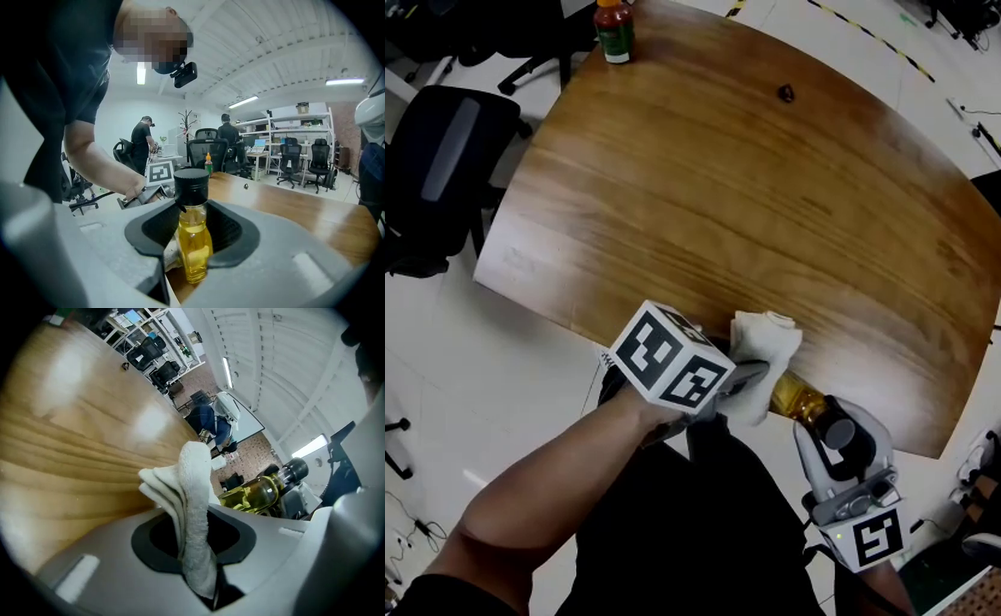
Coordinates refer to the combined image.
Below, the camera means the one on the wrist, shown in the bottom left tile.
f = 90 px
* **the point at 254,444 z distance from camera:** 8.7 ft.
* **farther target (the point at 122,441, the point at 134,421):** The point at 134,421.
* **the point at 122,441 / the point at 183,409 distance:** 15.0 ft.
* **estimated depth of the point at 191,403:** 12.4 ft.
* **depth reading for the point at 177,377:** 7.5 ft.
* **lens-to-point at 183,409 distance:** 13.1 ft.
